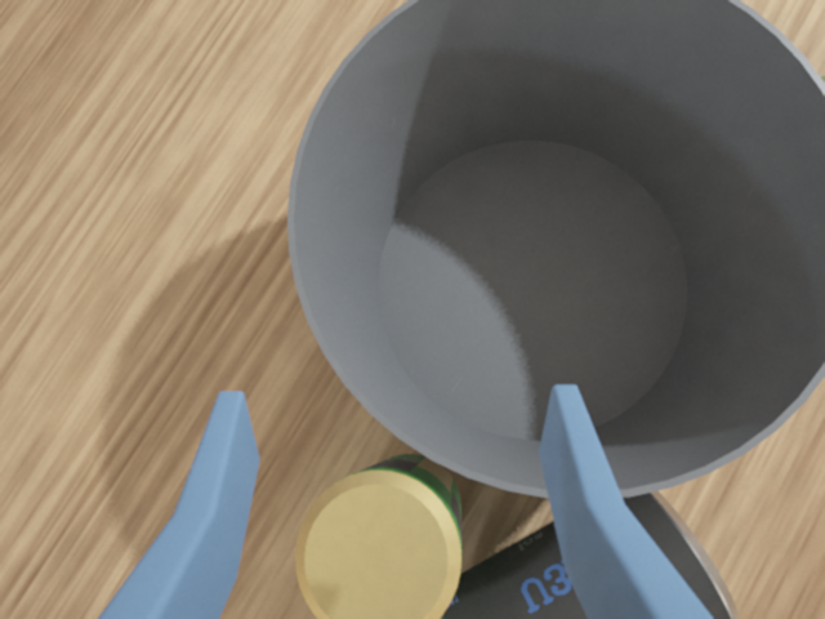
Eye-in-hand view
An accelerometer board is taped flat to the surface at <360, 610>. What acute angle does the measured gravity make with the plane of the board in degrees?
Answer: 90
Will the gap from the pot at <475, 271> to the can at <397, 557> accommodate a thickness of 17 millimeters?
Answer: no
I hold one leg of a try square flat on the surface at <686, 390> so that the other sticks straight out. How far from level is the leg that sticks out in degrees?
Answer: 7
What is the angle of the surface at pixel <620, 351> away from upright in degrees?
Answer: 90
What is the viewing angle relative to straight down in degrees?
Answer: 11
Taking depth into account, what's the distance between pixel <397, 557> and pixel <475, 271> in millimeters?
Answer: 178
